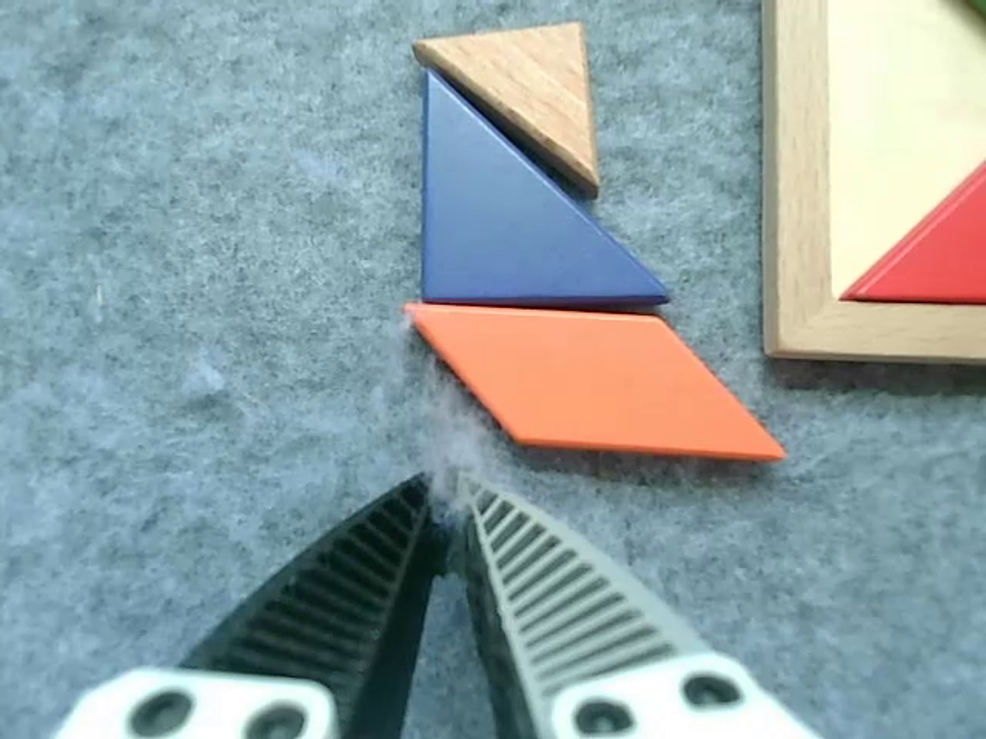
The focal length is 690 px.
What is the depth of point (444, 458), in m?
0.133
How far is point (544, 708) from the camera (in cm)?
7.6
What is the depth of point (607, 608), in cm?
9.1
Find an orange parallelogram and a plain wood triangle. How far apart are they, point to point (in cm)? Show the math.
Orange parallelogram: pixel (566, 377), depth ≈ 12.6 cm
Plain wood triangle: pixel (526, 76), depth ≈ 13.3 cm
Difference in the image plane ≈ 5.8 cm
Depth difference = 13.3 - 12.6 = 0.7 cm
Total distance = sqrt(difference in the image plane^2 + depth difference^2) = sqrt(5.8^2 + 0.7^2) = 5.8 cm
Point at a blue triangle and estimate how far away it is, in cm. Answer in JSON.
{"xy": [509, 239], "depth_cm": 13.0}
